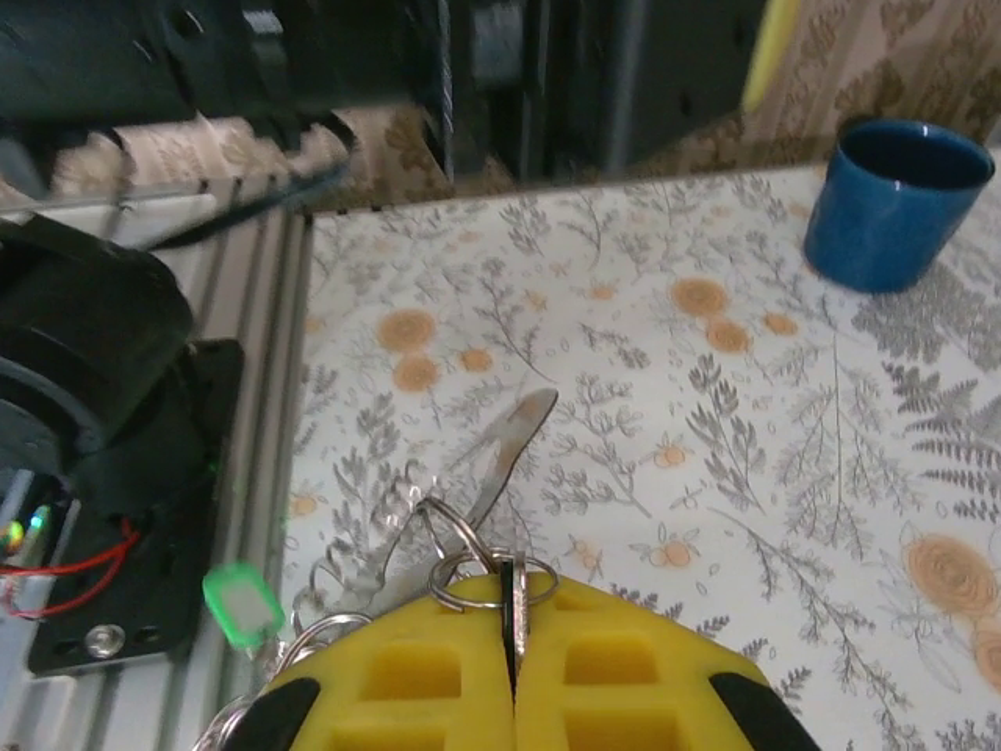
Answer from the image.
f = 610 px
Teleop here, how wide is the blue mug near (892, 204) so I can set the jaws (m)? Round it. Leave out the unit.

0.08

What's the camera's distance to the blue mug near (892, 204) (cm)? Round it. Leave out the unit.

36

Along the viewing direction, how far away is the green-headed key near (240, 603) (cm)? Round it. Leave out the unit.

29

